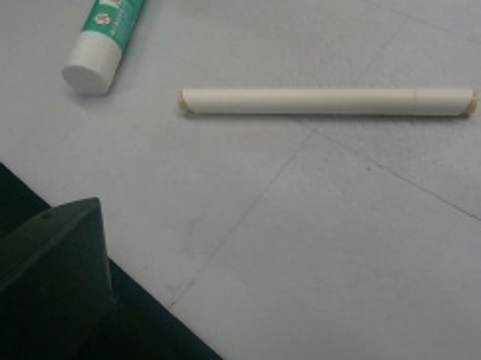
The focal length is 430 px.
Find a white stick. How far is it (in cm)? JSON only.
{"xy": [203, 102], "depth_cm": 22.3}
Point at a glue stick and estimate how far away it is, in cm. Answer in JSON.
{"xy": [90, 72], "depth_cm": 23.2}
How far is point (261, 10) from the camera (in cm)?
26.2
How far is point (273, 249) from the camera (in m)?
0.191
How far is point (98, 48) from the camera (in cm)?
23.7
